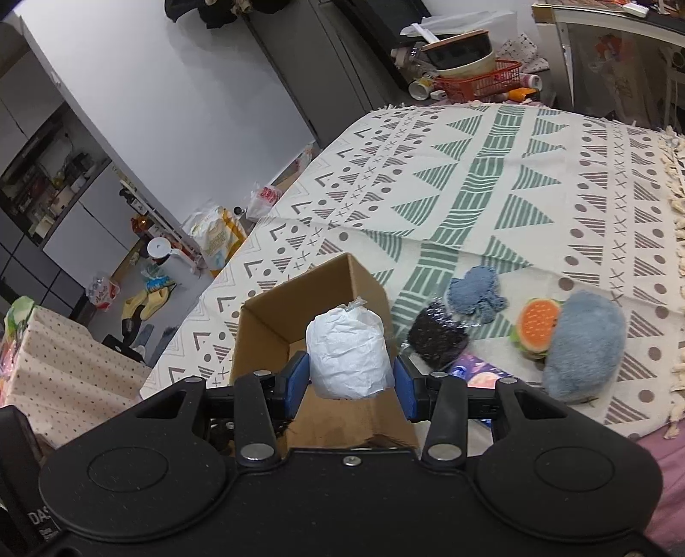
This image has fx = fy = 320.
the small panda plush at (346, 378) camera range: Not found
pixel of the patterned blanket: (492, 179)
the grey-blue fluffy plush at (583, 342) z distance from camera: 200 mm
